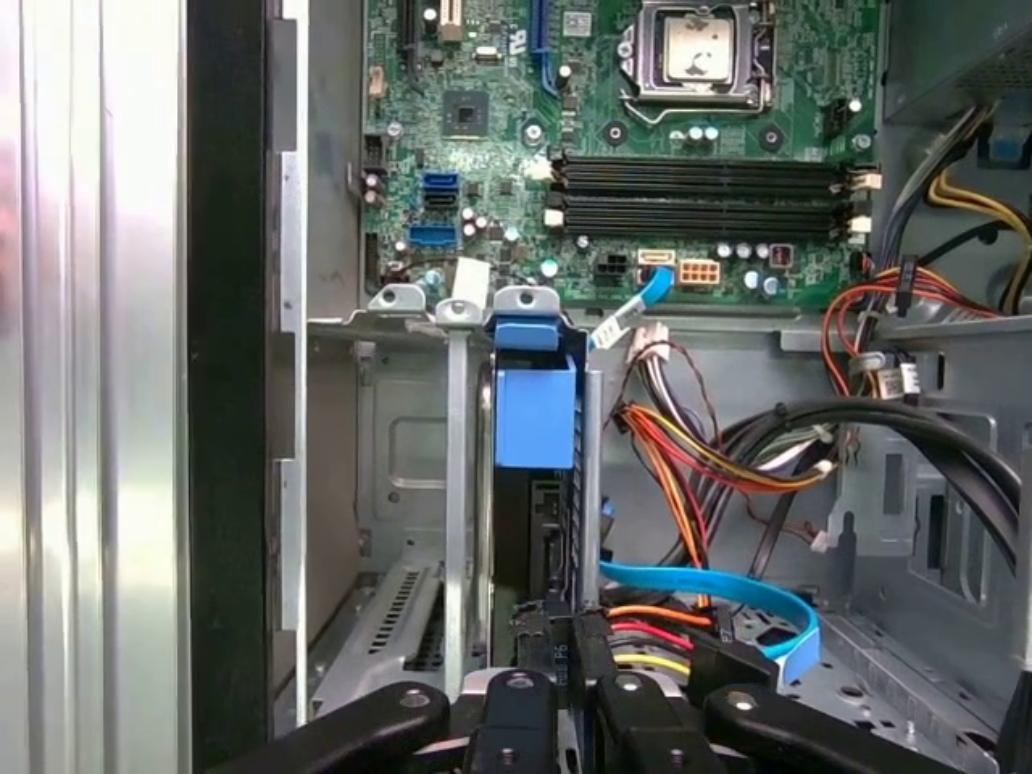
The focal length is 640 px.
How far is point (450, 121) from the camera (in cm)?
30.8
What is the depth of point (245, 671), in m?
0.159
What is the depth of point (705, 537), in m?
0.266
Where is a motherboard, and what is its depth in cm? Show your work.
Location: (578, 145)
Edge pixels: (363, 150), (875, 155)
Apparent size = √((875 − 363)² + (155 − 150)²) = 512 px
Physical size ≈ 24.8 cm
Depth = focal length × physical size / apparent size = 640 × 24.8 / 512 = 31.0 cm
